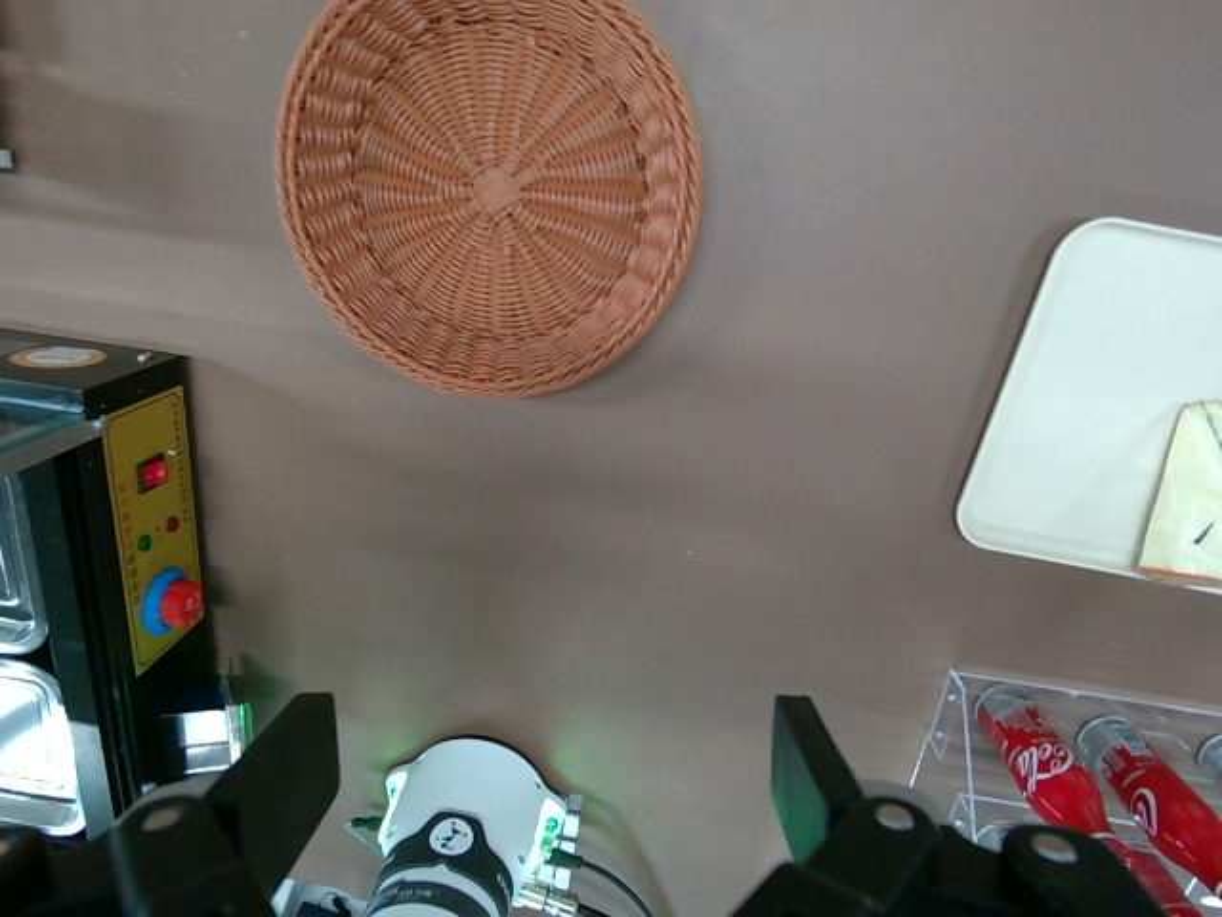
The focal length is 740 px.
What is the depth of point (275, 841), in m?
0.121
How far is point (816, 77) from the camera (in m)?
0.510
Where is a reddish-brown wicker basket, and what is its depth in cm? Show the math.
Location: (489, 157)
Endpoints: (281, 198), (699, 198)
Span in pixels = 699 - 281 = 418 px
Real span ≈ 29.2 cm
Distance from the camera = focal length × real span / span in pixels = 740 × 29.2 / 418 = 51.7 cm
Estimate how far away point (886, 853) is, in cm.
9.6
